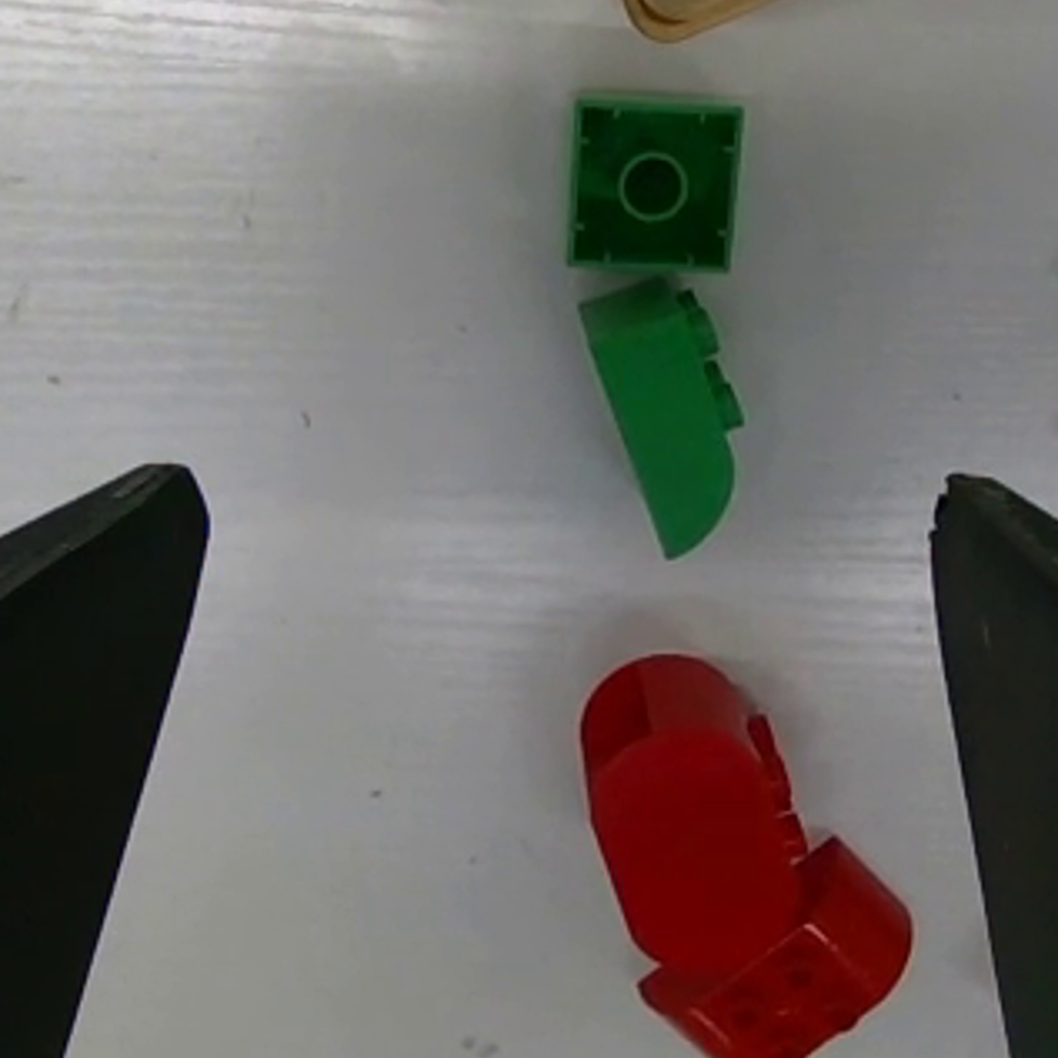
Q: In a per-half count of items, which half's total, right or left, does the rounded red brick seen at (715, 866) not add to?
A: left
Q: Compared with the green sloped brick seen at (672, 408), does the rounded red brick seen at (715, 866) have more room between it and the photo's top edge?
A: yes
